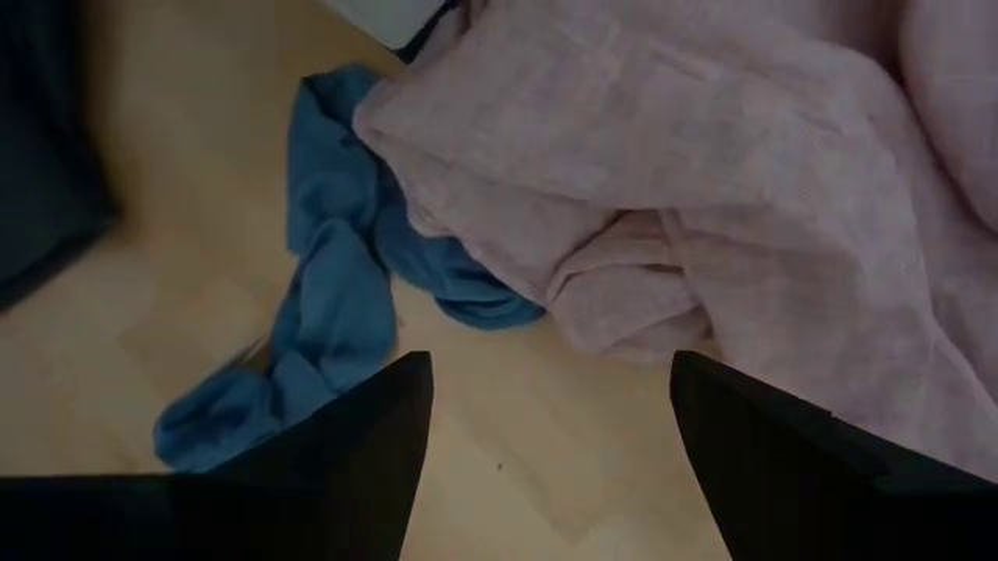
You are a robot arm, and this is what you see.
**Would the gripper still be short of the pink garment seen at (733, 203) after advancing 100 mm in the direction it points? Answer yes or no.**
no

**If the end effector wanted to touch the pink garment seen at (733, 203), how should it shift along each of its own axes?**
right 65 mm, up 22 mm, forward 70 mm

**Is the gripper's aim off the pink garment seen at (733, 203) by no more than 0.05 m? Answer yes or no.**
no

